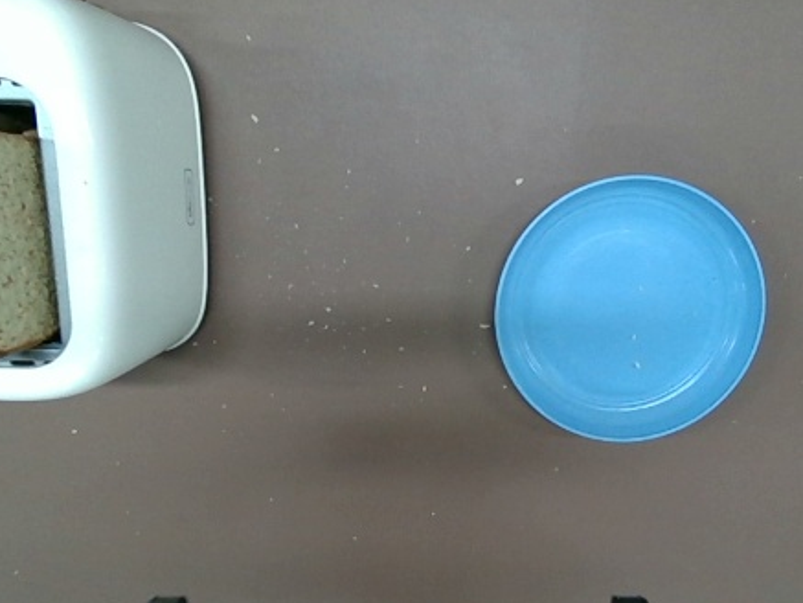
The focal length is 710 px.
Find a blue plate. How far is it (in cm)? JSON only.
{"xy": [633, 309], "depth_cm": 53.7}
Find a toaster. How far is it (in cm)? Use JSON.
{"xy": [92, 225], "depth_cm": 37.4}
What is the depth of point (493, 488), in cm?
57.9
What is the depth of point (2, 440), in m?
0.571
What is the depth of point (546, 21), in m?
0.496
